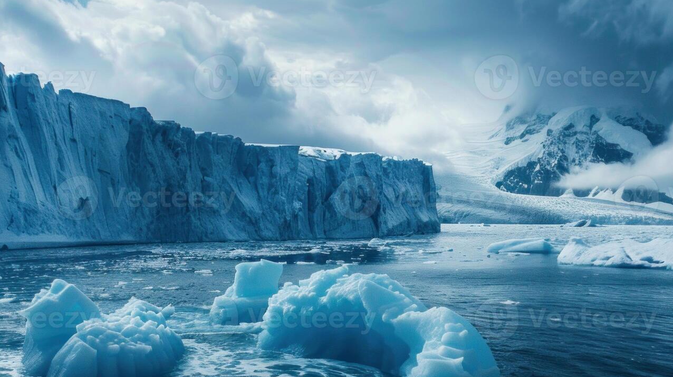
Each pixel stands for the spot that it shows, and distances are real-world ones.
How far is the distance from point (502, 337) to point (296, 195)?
34634 mm

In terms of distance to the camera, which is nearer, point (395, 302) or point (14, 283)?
point (395, 302)

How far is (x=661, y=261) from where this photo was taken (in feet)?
72.7

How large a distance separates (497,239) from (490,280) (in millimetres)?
31182

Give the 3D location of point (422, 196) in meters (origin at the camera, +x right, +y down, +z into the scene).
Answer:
(8.71, 0.84, 55.98)

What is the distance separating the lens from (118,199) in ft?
113

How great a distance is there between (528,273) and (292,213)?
983 inches

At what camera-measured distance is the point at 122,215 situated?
34.4 metres

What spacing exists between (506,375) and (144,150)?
32.9 meters

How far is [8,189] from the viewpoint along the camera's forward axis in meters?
27.6

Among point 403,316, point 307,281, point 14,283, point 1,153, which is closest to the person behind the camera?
point 403,316

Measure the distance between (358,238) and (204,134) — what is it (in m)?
15.9

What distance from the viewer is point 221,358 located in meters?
7.90

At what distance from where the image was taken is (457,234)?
181 feet

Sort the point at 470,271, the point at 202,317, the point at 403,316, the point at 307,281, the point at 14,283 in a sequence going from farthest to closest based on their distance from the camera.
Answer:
the point at 470,271 → the point at 14,283 → the point at 202,317 → the point at 307,281 → the point at 403,316

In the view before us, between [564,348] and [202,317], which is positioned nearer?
[564,348]

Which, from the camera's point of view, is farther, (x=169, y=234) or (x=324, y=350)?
(x=169, y=234)

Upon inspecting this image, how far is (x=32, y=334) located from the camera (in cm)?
700

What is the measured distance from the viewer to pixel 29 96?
3046cm

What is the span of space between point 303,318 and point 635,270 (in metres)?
17.9

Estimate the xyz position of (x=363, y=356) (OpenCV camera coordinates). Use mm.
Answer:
(380, 2407, 7753)

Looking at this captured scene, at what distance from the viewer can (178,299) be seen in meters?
13.3

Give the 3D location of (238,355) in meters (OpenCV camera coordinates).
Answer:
(-1.48, 2.52, 8.11)
